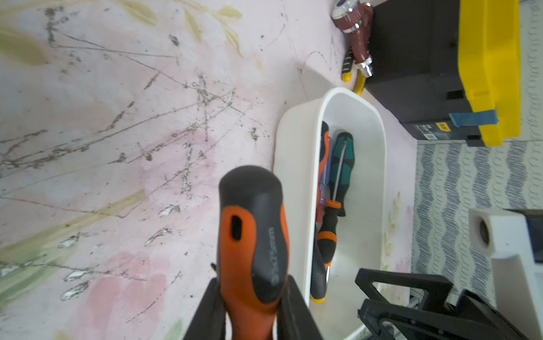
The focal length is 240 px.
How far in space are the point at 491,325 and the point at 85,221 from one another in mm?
285

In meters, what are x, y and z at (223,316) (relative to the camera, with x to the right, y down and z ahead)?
(-0.016, 0.044, 0.079)

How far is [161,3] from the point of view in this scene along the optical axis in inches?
6.86

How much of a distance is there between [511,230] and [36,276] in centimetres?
31.4

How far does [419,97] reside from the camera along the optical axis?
42.7 centimetres

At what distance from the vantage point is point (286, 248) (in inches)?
3.11

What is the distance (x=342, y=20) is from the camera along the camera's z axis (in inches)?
13.43

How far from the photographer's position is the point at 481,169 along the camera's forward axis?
652 millimetres

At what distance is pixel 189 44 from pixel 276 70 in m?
0.110

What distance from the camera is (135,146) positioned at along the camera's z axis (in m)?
0.167

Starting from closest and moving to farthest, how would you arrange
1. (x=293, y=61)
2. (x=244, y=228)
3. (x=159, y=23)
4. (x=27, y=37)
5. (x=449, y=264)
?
(x=244, y=228)
(x=27, y=37)
(x=159, y=23)
(x=293, y=61)
(x=449, y=264)

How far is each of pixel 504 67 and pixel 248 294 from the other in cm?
42.3

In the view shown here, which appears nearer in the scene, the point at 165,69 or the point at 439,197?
the point at 165,69

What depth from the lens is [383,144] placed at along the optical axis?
1.094 ft

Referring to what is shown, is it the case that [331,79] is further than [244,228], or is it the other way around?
[331,79]

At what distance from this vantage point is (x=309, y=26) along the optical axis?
0.314 m

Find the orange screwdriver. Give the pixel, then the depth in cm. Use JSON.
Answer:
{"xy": [251, 212], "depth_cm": 7.0}

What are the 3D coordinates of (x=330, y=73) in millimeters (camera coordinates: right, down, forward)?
(86, -135, 356)
